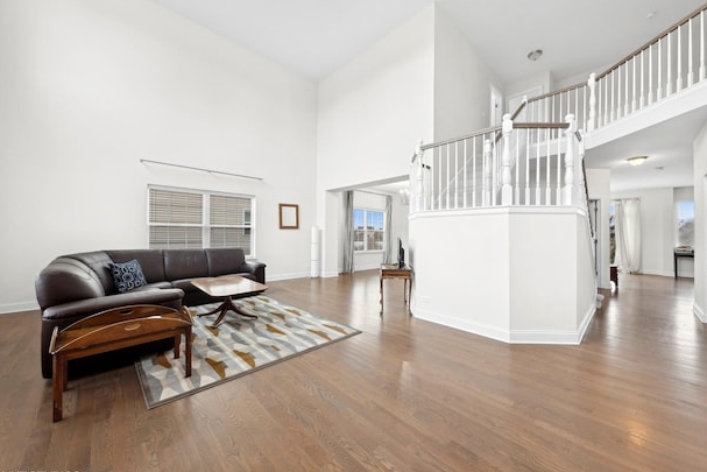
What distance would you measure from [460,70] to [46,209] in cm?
772

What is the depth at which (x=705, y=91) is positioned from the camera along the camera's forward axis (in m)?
3.13

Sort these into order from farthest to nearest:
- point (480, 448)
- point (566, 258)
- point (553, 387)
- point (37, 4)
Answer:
point (37, 4)
point (566, 258)
point (553, 387)
point (480, 448)

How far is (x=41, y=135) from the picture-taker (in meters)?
4.22

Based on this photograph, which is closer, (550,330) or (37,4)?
(550,330)

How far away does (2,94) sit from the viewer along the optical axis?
399cm

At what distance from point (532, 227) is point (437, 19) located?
4.52 meters

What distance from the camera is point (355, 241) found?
8.83 m

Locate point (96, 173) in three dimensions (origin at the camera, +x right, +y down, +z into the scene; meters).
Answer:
(-4.20, -1.03, 4.63)

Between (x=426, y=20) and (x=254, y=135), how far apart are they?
4.22 m

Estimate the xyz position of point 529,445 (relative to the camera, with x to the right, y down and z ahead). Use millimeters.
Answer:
(953, 1135, 1486)

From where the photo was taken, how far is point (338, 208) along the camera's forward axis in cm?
780

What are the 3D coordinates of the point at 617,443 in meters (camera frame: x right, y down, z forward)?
(1.44, 1.13, 1.49)

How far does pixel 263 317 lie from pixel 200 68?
526cm

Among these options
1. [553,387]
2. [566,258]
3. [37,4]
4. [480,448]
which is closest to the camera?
[480,448]

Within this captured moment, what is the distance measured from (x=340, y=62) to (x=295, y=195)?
3.44m

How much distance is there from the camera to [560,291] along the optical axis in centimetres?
290

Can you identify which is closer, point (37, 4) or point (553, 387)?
point (553, 387)

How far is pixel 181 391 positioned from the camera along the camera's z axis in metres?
2.01

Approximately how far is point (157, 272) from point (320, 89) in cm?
596

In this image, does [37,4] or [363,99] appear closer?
[37,4]

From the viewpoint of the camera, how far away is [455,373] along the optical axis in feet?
7.52

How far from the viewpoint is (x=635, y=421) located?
1.67 metres
